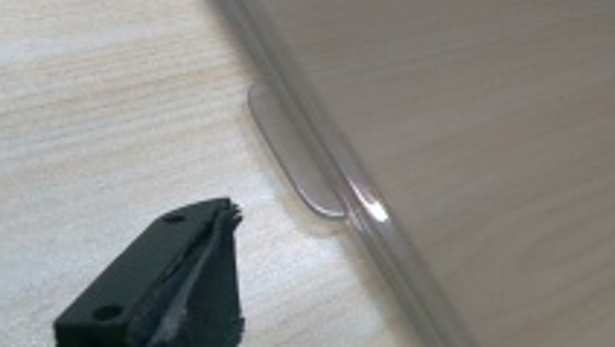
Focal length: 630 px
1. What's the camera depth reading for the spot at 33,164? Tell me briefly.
148 millimetres from the camera.
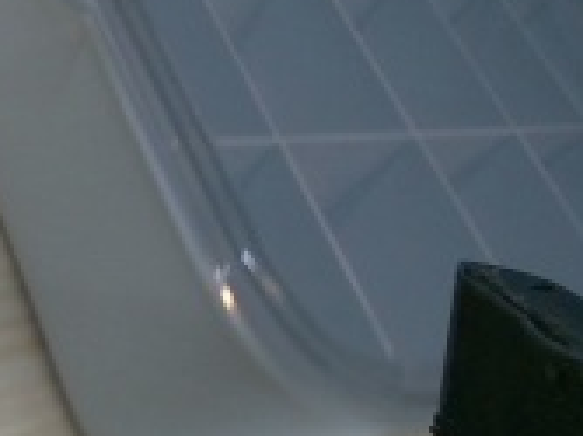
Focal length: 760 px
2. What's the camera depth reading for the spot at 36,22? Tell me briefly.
173 millimetres from the camera.
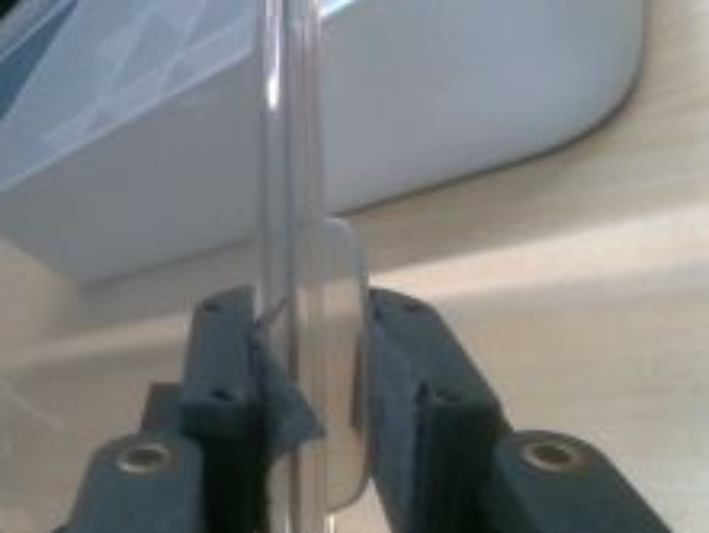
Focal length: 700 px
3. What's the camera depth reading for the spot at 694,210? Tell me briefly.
198 millimetres from the camera.
